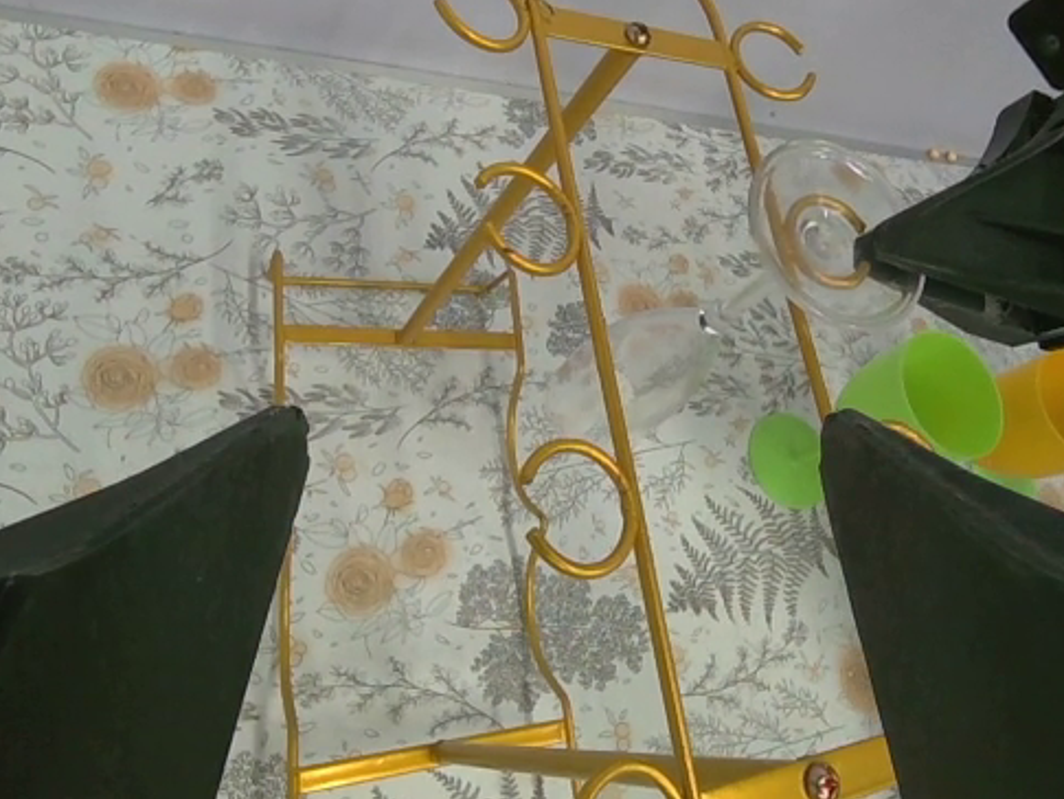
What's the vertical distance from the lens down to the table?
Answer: approximately 0.526 m
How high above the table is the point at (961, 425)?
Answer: approximately 0.143 m
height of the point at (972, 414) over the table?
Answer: approximately 0.150 m
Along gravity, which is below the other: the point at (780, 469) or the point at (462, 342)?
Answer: the point at (780, 469)
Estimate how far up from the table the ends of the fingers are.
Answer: approximately 0.394 m
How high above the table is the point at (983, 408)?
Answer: approximately 0.156 m
